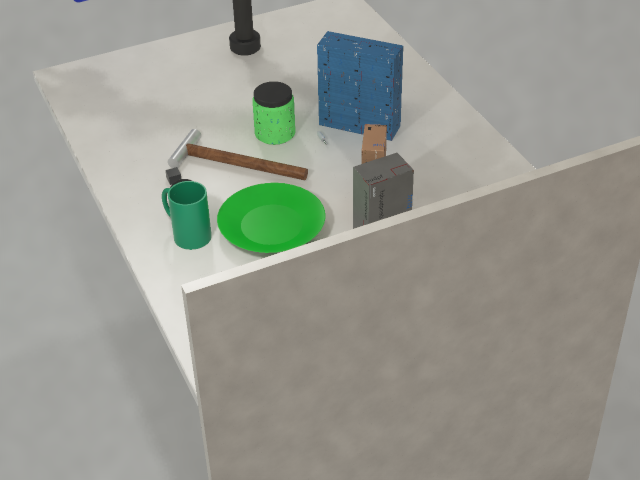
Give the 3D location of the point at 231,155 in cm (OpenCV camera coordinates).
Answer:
(-18.3, -17.5, 228.5)

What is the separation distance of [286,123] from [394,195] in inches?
15.44

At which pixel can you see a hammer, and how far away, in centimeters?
[231,158], 228.4 centimeters

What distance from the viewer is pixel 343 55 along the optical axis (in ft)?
7.416

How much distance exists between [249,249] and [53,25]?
2293mm

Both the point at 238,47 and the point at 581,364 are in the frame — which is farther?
the point at 238,47

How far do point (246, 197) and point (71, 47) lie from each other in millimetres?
1973

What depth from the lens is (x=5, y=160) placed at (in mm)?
3432

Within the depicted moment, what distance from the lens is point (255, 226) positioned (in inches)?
84.51

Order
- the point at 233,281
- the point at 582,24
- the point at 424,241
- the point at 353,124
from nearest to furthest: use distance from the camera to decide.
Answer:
the point at 233,281 → the point at 424,241 → the point at 353,124 → the point at 582,24

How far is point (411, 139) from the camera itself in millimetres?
2357

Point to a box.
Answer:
(359, 83)

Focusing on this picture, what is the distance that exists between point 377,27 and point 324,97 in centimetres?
43.9

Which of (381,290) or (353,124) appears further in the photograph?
(353,124)

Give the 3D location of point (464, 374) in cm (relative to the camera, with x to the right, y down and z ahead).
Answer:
(26.5, 24.7, 202.6)

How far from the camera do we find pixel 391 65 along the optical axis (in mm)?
2231

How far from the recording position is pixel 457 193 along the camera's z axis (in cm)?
221.7

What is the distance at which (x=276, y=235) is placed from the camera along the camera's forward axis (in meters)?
2.126

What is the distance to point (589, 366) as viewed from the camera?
2.200 metres
